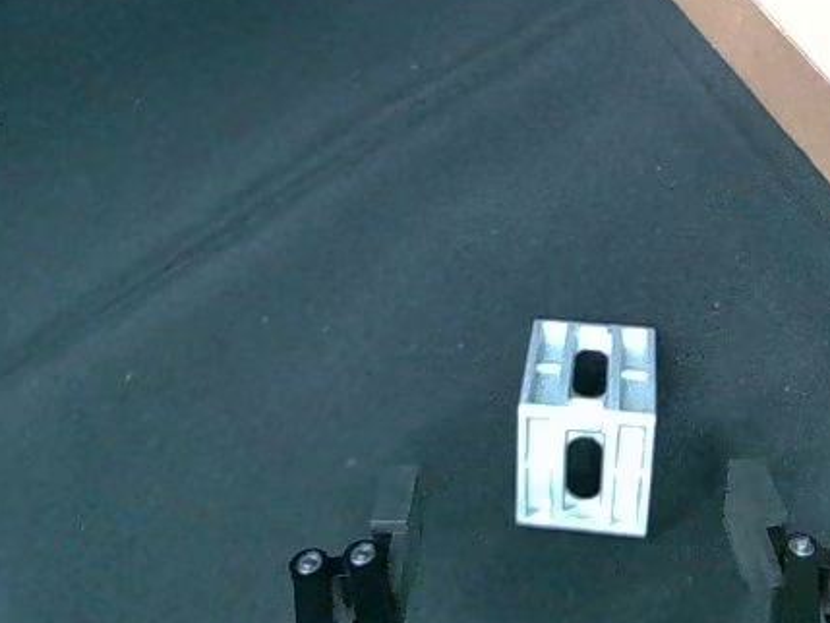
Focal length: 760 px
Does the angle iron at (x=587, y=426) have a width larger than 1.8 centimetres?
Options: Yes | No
Yes
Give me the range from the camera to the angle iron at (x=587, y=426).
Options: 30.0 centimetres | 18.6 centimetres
18.6 centimetres
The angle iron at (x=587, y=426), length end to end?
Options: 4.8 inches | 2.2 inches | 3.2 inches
2.2 inches
